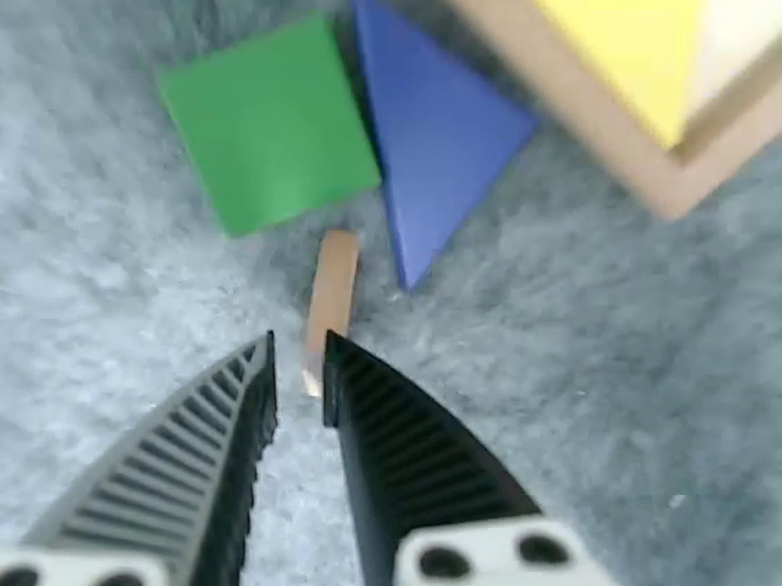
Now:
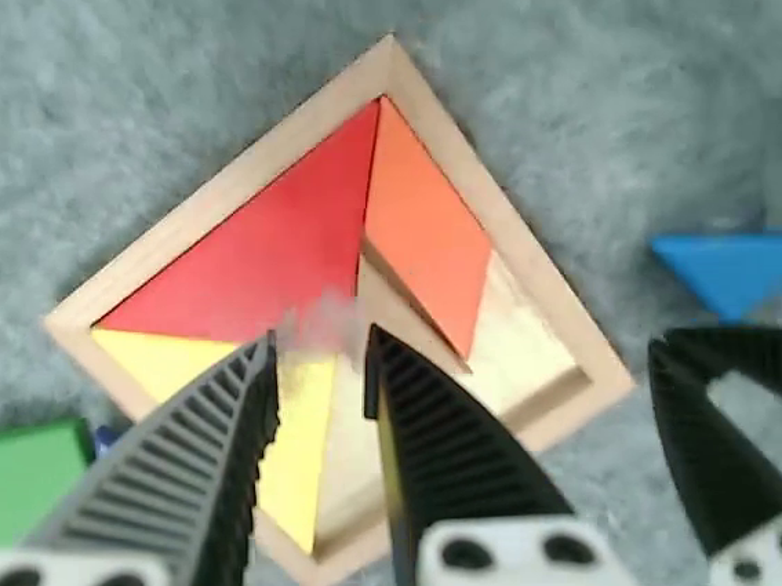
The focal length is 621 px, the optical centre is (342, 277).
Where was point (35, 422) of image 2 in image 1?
[247, 31]
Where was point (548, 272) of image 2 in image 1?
out of view
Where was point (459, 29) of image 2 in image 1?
out of view
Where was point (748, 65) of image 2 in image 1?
out of view
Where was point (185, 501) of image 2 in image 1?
on the gripper
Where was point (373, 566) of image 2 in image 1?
[730, 177]
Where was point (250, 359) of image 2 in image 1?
on the gripper
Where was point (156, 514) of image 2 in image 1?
on the gripper
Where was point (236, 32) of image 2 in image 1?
out of view
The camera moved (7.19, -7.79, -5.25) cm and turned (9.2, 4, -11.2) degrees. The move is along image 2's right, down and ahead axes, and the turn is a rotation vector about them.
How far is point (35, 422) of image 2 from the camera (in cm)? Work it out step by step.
Same point in image 1: (247, 31)
Lens distortion: small
Without the rotation = (247, 31) rotated by (-9.2, -4, 11.2) degrees = (247, 121)
Parallax in y = 121 - 422 = -301 px
Pixels from centre = 121 - 277 = -156 px
Depth = (focal length × move down - pixels from centre × move ahead) / parallax = (621 × (-7.79) - (-156) × (-5.25)) / (-301) = (-4837.59 - 819) / (-301) = -5656.59 / (-301) = 18.8 cm
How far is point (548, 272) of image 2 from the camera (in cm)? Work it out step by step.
Same point in image 1: out of view, so can't triangulate
Depth ≈ 16.9 cm
